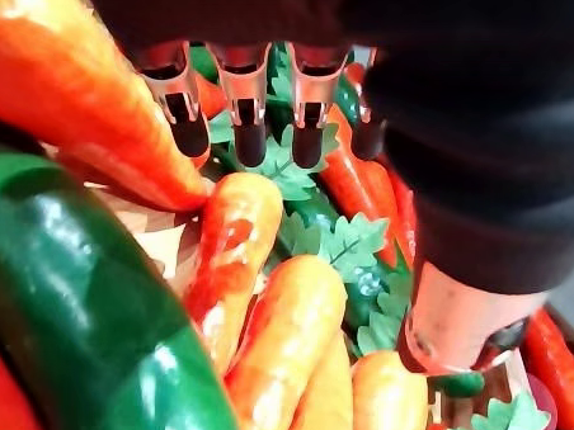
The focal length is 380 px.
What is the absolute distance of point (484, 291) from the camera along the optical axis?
0.07 metres

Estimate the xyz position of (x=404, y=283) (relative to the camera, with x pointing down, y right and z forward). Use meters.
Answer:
(0.046, 0.078, 0.252)

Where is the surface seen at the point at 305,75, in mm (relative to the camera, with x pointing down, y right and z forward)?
(-48, 6, 141)

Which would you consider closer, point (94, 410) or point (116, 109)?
point (94, 410)

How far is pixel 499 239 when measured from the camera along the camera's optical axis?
6.2cm

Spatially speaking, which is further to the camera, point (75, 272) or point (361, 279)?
point (361, 279)

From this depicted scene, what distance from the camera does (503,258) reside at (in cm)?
6.4

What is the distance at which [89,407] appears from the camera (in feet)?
0.28

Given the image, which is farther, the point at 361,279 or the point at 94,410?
the point at 361,279

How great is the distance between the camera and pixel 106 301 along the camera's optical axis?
0.10 metres

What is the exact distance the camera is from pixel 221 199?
0.20m

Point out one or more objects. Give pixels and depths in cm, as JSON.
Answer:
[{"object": "short green cucumber", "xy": [86, 344], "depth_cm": 9.0}]

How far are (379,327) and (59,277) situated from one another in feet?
0.61

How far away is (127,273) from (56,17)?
73 millimetres

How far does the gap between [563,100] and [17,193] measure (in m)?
0.12

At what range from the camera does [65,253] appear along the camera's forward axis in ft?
0.33

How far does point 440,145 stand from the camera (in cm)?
5.9

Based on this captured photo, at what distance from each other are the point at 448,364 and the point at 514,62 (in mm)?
67
